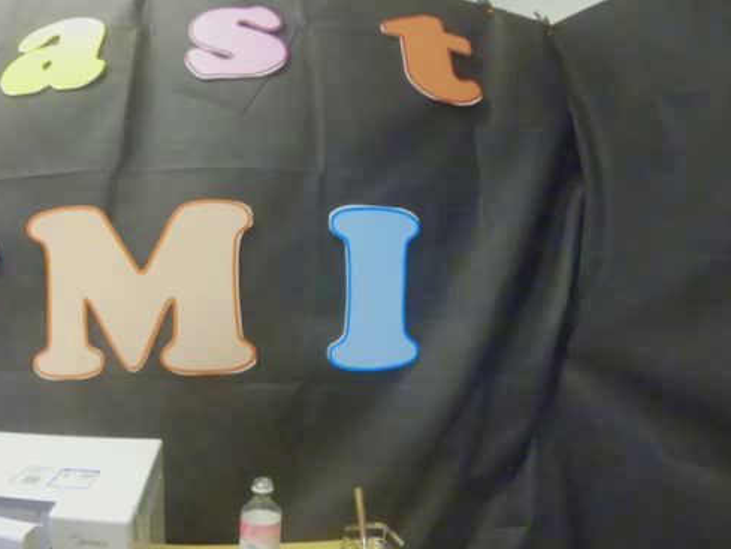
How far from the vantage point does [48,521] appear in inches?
11.47

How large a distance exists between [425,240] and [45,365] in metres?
0.693

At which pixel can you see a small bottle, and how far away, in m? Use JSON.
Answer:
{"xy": [262, 533], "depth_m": 0.554}

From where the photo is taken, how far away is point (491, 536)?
81.1cm

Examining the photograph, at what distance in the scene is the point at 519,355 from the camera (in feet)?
2.875

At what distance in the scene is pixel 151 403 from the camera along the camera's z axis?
67.1 centimetres

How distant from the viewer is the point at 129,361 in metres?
0.671

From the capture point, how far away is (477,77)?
0.965m

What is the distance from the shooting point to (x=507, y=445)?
2.757ft

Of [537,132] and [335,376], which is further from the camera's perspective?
[537,132]

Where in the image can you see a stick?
(359, 507)

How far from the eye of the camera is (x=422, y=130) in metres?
0.900

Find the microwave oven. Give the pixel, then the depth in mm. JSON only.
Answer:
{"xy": [88, 524], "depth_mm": 299}

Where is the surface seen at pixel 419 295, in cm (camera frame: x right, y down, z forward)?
(9.5, 3.8, 84.1)

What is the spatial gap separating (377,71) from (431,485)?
0.896 m

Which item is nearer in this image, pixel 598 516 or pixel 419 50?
pixel 598 516

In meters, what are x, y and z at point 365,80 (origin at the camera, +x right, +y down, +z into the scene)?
(0.030, -0.436, 0.887)

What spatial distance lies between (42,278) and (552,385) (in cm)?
94.2

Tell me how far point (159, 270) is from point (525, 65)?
3.185 feet
